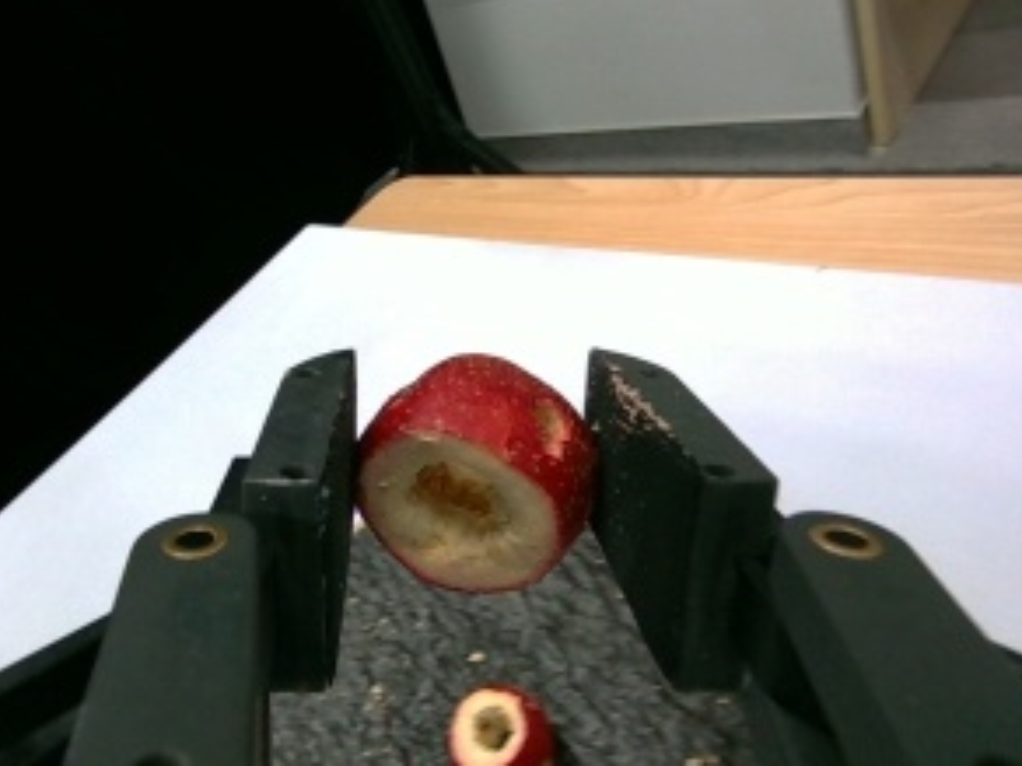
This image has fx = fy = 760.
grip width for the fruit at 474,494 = 2.7 cm
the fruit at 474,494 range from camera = 9.1 cm
